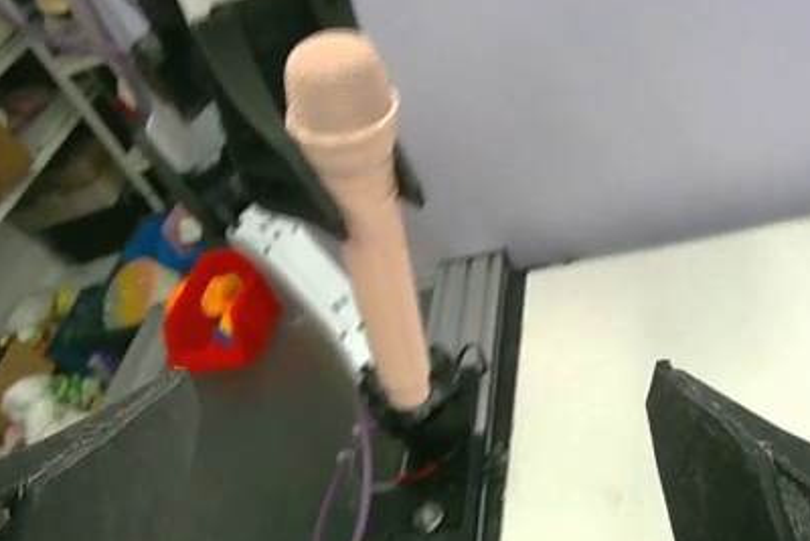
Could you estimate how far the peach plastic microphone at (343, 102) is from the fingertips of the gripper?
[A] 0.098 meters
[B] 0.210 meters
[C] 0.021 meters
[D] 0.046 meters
[B]
